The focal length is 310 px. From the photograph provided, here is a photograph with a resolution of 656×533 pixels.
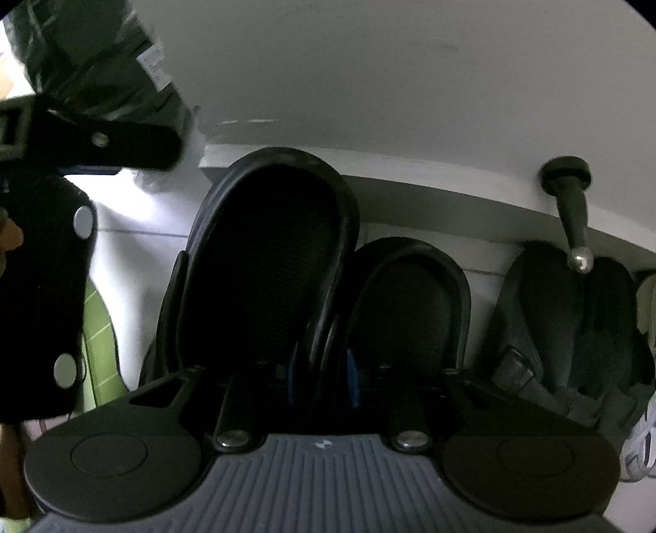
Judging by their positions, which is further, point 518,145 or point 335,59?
point 518,145

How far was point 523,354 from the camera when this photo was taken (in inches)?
7.37

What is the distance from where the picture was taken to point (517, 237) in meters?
0.25

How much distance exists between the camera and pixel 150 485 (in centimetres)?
3.9

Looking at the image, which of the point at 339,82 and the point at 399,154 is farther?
the point at 399,154

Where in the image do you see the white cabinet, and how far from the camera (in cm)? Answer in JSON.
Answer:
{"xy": [390, 82], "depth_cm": 13.1}

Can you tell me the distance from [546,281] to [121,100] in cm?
43.2

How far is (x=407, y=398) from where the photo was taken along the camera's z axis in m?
0.07

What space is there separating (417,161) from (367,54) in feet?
0.30

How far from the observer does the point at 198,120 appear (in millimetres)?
174

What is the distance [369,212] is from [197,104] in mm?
166

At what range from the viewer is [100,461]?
4.0 cm

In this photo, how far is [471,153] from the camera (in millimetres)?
173

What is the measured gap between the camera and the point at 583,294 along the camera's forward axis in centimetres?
22.2

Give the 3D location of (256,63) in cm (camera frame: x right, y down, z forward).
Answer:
(-3.8, -11.2, 12.6)

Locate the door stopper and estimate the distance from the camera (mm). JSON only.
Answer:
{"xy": [572, 217], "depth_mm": 148}

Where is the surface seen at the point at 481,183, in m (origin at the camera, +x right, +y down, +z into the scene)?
(0.110, -0.070, 0.194)

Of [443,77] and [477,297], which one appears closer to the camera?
[443,77]

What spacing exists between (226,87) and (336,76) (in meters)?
0.07
